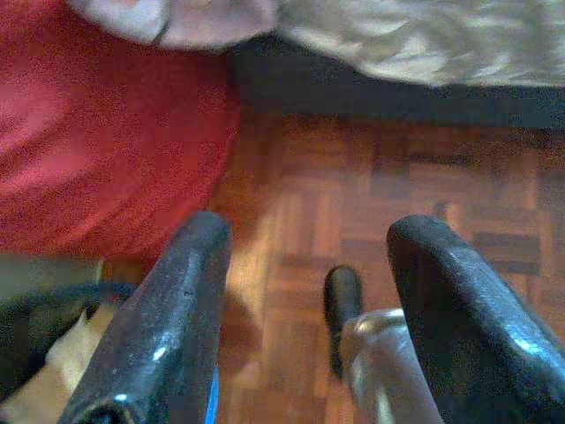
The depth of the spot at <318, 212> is 69.5 cm.
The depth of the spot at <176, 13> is 35.6 cm.
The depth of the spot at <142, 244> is 56.5 cm.
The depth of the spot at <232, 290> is 68.3 cm.
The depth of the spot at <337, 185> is 70.0 cm.
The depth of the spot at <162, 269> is 6.9 cm.
